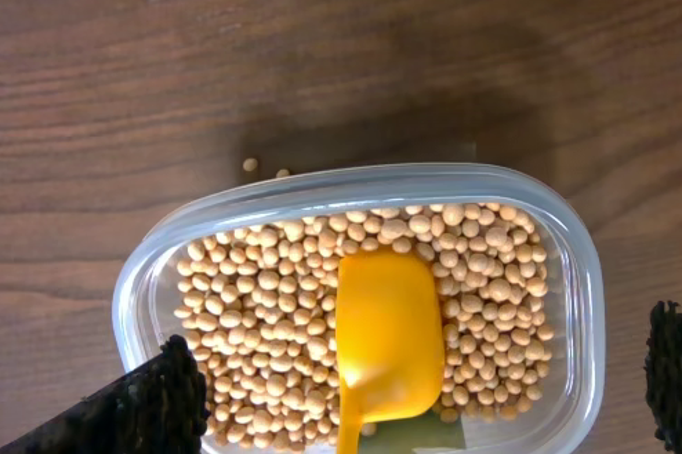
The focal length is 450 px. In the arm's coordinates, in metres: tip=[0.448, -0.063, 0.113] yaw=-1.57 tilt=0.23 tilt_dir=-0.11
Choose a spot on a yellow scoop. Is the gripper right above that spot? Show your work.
Yellow scoop: at (391, 355)
Going straight down, the gripper lands at: (403, 267)
Gap right in the image ≈ -0.004 m
Gap up in the image ≈ -0.029 m
Image right, in the arm's axes = (cos(yaw), sin(yaw)) = (cos(-1.57), sin(-1.57)) = (0.001, -1.000)
Image up, in the arm's axes = (-sin(yaw), cos(yaw)) = (1.000, 0.001)
Move = gap right × image right + gap up × image up = -0.004 × (0.001, -1.000) + (-0.029) × (1.000, 0.001) = (-0.029, 0.004) m
Goal = tip + move = (0.448, -0.063) + (-0.029, 0.004) = (0.419, -0.059) m
Distance to move = √((-0.029)² + 0.004²) = 0.029 m
Lined up (within 0.02 m)? 0.029 ≥ 0.02, so no
